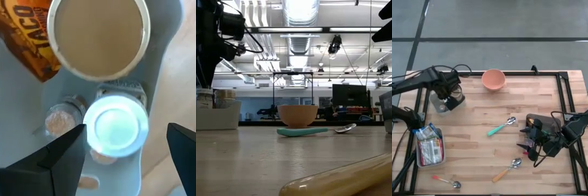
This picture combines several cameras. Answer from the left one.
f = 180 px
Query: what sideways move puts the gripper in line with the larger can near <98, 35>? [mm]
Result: 18 millimeters left
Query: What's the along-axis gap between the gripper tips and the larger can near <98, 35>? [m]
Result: 0.010 meters
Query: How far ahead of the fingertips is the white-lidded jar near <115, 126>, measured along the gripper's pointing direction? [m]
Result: 0.010 meters
